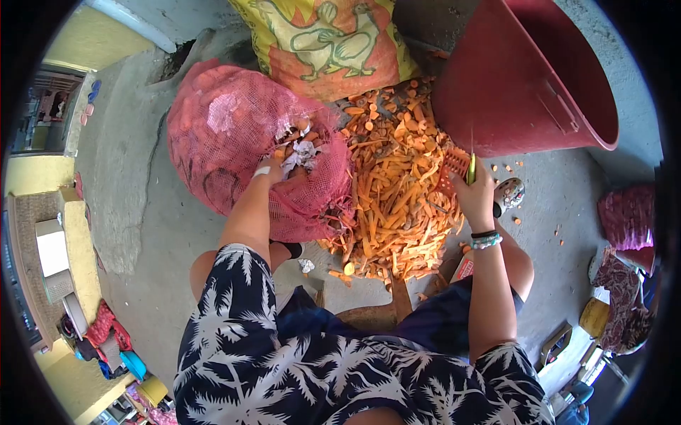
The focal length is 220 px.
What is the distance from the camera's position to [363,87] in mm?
560

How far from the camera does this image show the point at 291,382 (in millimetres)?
137

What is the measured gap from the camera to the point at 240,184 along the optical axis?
0.534 m

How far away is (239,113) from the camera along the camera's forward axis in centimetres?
47.7

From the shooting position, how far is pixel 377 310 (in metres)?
0.465

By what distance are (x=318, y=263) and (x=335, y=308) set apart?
0.190 metres

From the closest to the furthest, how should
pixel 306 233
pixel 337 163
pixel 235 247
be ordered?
pixel 235 247, pixel 337 163, pixel 306 233

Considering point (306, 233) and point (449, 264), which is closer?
point (306, 233)

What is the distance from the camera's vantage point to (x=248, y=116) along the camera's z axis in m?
0.493

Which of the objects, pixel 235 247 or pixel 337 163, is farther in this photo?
pixel 337 163

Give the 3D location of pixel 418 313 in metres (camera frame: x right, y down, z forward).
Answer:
(0.164, 0.198, 0.387)

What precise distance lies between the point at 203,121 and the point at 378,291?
78.2 cm

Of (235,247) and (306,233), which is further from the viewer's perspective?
(306,233)

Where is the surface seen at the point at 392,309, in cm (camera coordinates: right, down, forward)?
(13.1, 22.3, 47.3)

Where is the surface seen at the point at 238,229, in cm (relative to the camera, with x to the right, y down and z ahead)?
(-14.9, 2.1, 30.3)

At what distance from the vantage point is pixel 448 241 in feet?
2.305

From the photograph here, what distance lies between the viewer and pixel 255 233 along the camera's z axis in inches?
12.34

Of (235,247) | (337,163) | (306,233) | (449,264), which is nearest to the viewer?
(235,247)

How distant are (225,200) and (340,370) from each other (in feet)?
1.807

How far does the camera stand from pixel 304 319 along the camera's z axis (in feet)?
1.185

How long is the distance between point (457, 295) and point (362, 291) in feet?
1.480

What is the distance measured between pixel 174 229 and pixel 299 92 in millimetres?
835

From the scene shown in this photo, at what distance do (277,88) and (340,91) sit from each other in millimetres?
189
